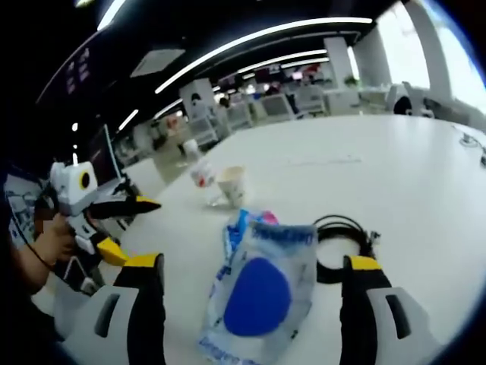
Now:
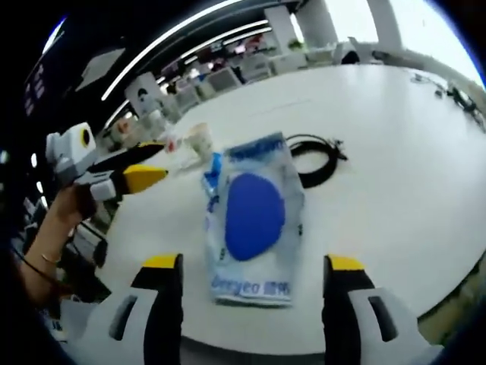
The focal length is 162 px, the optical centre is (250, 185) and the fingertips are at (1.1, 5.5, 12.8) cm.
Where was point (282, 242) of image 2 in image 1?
[274, 336]
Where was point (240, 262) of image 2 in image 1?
[231, 335]
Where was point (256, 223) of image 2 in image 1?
[257, 312]
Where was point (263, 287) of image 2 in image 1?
[241, 362]
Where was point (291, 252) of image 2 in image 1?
[280, 349]
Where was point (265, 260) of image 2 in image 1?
[253, 343]
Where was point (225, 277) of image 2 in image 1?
[213, 341]
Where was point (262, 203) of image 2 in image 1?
[270, 294]
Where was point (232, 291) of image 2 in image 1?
[214, 354]
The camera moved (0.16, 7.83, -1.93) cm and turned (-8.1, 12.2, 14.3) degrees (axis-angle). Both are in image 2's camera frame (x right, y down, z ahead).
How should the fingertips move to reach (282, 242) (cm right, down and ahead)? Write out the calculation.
In image 1: (274, 336)
Lens distortion: too large to triangulate
Estimated depth ≈ 16.8 cm
Right of the camera ≈ 3.5 cm
Down from the camera ≈ 6.2 cm
Offset = (right, down, depth) - fingertips = (3.5, 6.2, 16.8) - (1.1, 5.5, 12.8) = (2.4, 0.7, 4.0) cm
Is that point where the fingertips would close? no
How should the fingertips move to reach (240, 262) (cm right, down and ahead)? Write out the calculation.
In image 1: (231, 335)
Lens distortion: too large to triangulate
Estimated depth ≈ 17.4 cm
Right of the camera ≈ -1.2 cm
Down from the camera ≈ 9.1 cm
Offset = (right, down, depth) - fingertips = (-1.2, 9.1, 17.4) - (1.1, 5.5, 12.8) = (-2.3, 3.6, 4.6) cm
Is that point where the fingertips would close? no
